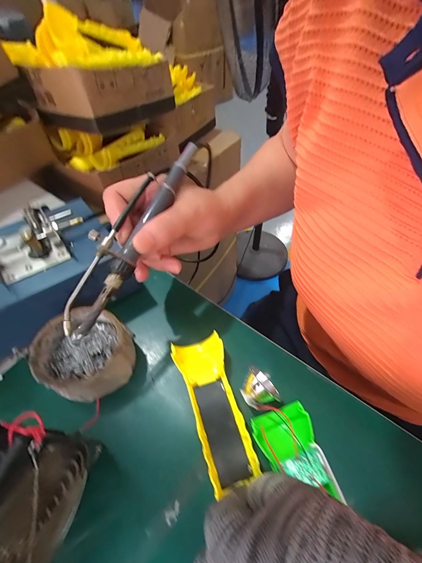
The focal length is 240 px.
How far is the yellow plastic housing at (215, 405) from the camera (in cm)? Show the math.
Opposite edges: (195, 343), (239, 485)
True size parallel to the image plane ≈ 14.5 cm
Size in the image = √((239 − 195)² + (485 − 343)²) = 149 px
Depth = focal length × true size / size in the image = 240 × 14.5 / 149 = 23.4 cm
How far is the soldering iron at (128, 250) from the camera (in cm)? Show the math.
Opposite edges: (197, 146), (75, 342)
True size parallel to the image plane ≈ 19.7 cm
Size in the image = √((197 − 75)² + (342 − 146)²) = 231 px
Depth = focal length × true size / size in the image = 240 × 19.7 / 231 = 20.5 cm
